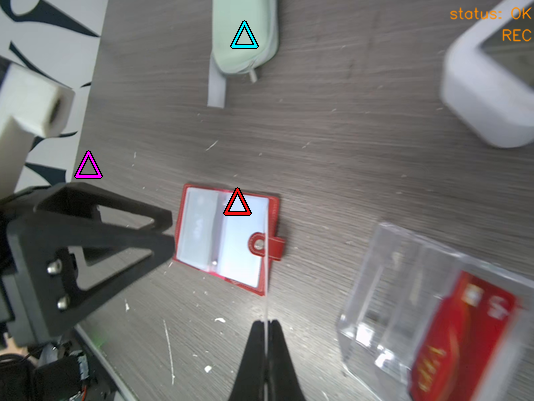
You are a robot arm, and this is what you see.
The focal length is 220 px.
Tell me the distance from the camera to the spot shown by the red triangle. roughly 0.284m
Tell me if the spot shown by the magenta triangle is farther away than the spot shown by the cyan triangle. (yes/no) yes
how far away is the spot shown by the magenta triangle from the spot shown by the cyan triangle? roughly 0.502m
